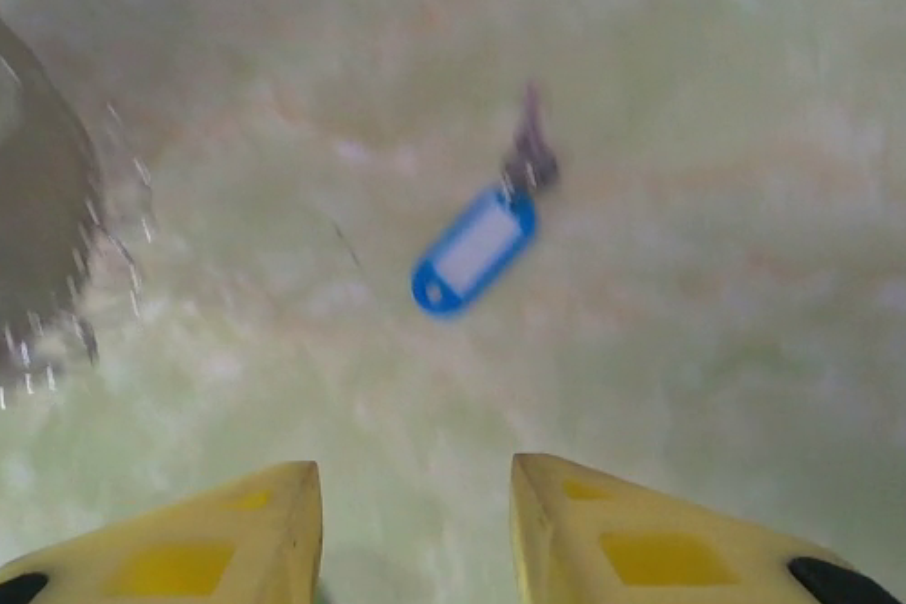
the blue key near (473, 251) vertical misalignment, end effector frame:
down by 3.5 centimetres
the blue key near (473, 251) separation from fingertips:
14.1 centimetres
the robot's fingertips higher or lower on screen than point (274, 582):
higher
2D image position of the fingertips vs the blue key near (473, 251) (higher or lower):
lower
